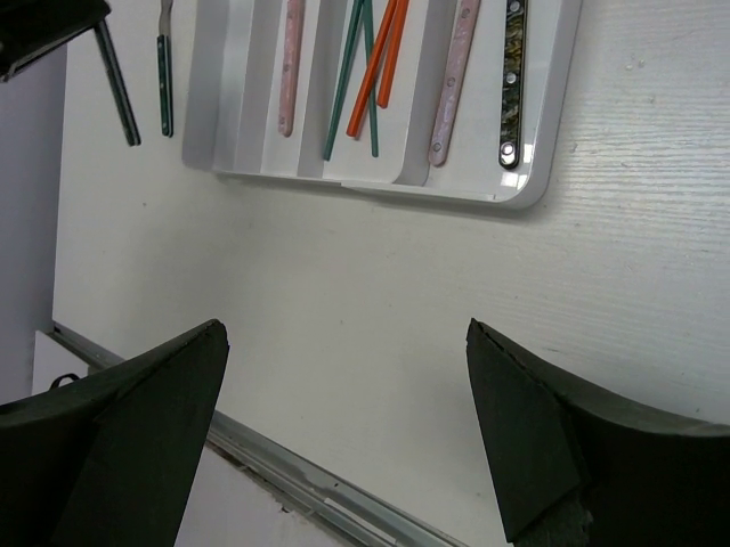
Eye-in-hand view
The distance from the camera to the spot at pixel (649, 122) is 253 mm.
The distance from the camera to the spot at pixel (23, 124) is 684 mm.
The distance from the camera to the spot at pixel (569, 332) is 280 mm.
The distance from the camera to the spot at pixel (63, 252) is 699 mm.
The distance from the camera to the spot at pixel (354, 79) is 365 mm.
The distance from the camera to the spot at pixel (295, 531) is 411 mm.
